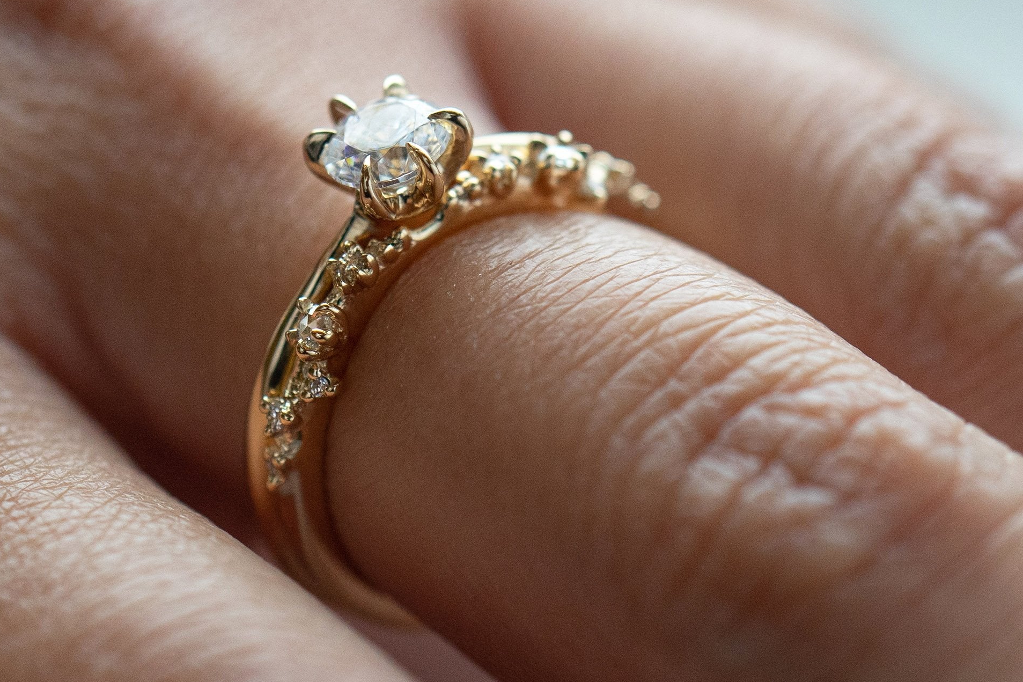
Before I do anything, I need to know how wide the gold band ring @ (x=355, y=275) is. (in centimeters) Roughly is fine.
Approx. 2cm.
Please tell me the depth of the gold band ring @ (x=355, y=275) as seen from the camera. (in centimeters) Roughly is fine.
Approx. 8cm.
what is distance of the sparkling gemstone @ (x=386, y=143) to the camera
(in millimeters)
Approx. 78mm.
